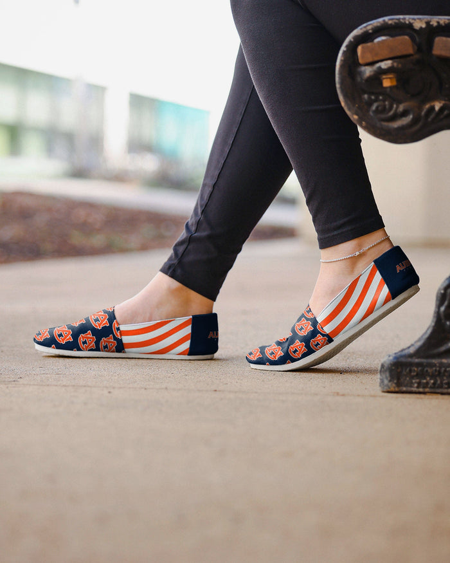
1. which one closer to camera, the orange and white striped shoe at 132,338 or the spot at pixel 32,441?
The spot at pixel 32,441.
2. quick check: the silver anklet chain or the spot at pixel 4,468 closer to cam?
The spot at pixel 4,468.
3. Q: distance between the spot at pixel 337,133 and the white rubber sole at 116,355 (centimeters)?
44 centimeters.
